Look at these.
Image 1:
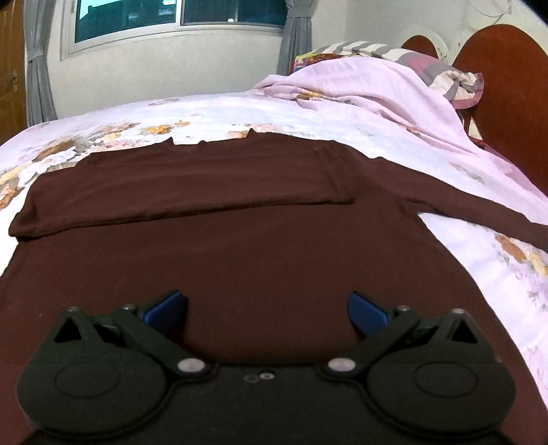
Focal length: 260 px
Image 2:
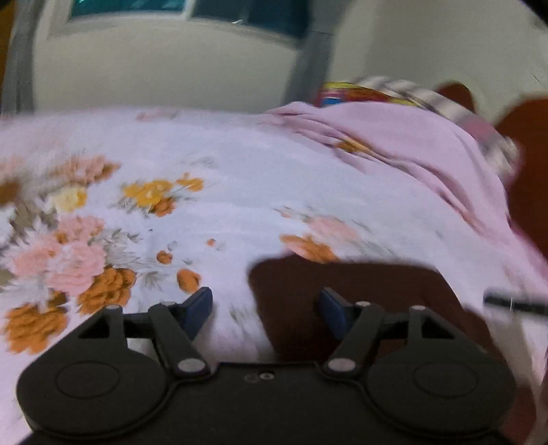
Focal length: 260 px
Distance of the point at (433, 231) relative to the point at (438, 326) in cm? 37.0
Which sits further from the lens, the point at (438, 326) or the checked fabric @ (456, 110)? checked fabric @ (456, 110)
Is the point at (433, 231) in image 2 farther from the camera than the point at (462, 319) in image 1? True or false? true
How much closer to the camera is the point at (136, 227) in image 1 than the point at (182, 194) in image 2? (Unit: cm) 10.2
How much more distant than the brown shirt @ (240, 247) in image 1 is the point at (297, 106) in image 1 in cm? 51.3
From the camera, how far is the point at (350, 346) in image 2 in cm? 6.9
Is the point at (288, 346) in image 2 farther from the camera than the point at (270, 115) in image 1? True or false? false
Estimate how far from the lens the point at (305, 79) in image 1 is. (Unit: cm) 74.6
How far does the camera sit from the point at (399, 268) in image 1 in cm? 17.1
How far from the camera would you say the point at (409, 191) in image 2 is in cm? 46.0
